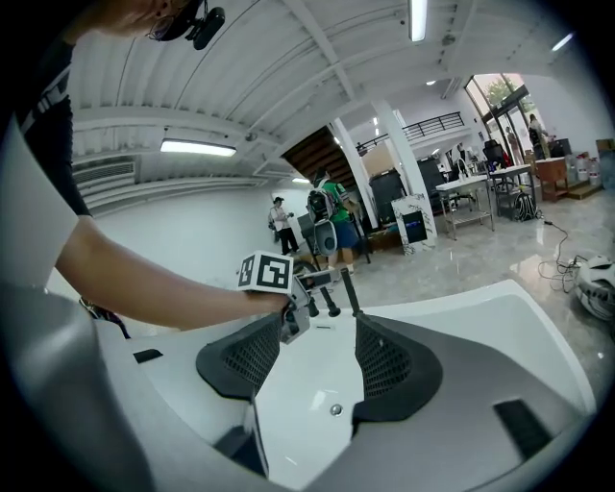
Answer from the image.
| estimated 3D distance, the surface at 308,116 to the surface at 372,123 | 4.6 m |
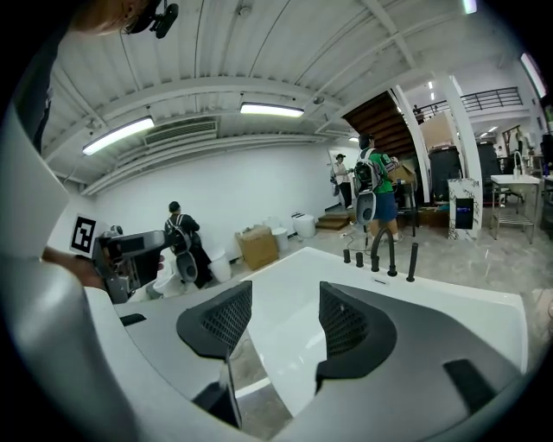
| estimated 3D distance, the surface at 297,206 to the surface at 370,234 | 1.9 m |
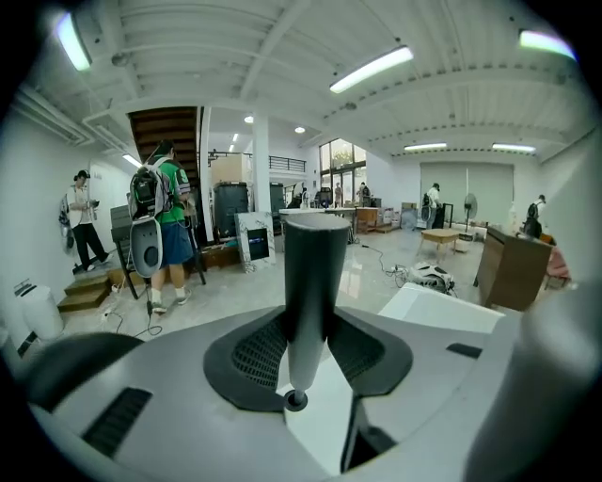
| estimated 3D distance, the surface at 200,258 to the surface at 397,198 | 6.6 m |
